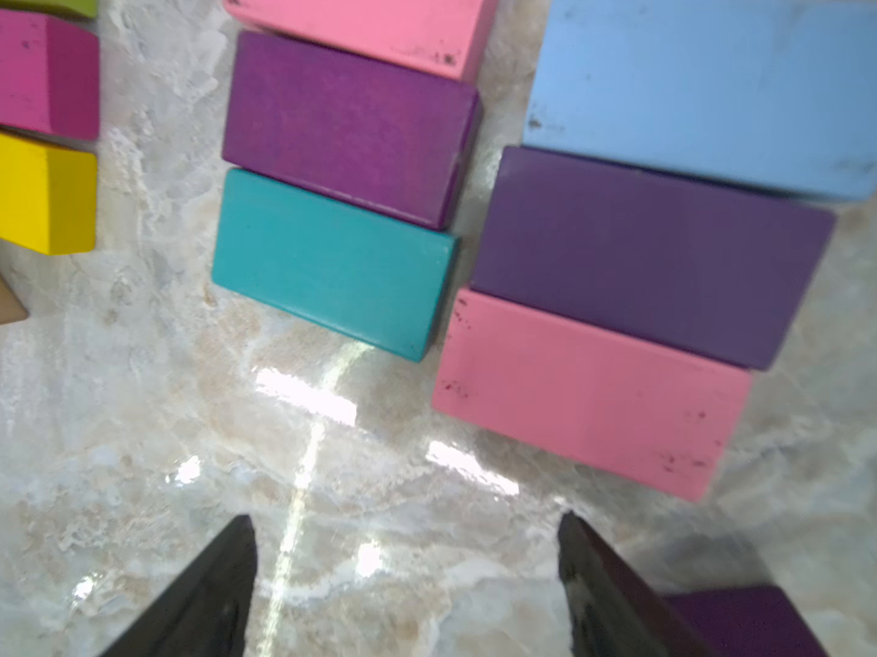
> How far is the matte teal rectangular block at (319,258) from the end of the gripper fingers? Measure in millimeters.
Roughly 65 millimetres
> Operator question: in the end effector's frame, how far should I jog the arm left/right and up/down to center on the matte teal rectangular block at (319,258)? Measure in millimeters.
Left by 24 millimetres, then up by 52 millimetres
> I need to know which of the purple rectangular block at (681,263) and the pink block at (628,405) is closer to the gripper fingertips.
The pink block
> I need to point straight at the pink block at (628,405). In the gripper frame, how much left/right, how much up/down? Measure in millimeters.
Right by 45 millimetres, then up by 31 millimetres
